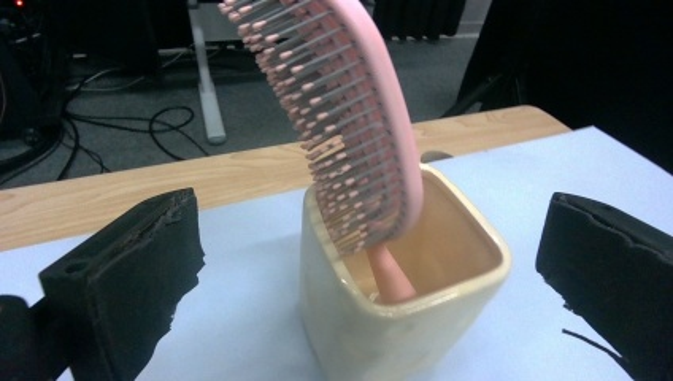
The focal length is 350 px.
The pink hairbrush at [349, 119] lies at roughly 105 millimetres from the camera.
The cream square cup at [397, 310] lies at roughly 132 millimetres from the camera.
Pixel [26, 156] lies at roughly 1199 millimetres from the camera.
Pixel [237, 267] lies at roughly 263 millimetres from the camera.
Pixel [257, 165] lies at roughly 376 millimetres from the camera.
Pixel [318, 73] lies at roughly 102 millimetres from the camera.
